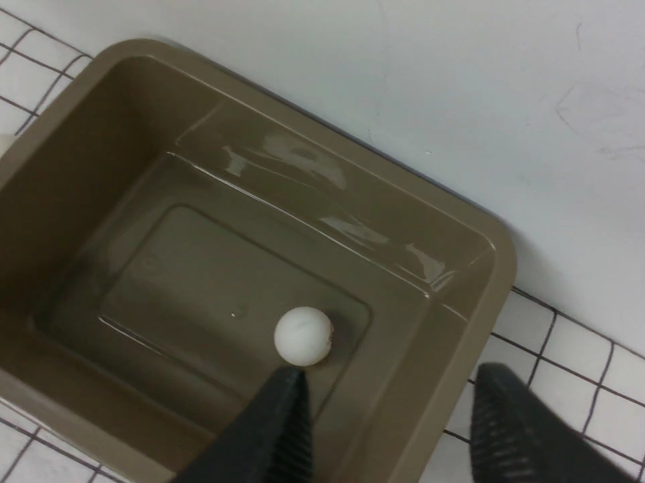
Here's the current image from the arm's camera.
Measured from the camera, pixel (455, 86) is 31.1 cm away.
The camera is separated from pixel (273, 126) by 40.4 cm.
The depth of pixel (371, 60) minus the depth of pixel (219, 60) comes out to -8.9 cm.
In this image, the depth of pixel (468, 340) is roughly 35.8 cm.
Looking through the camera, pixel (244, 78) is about 42.0 cm away.
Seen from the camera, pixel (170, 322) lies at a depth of 44.3 cm.
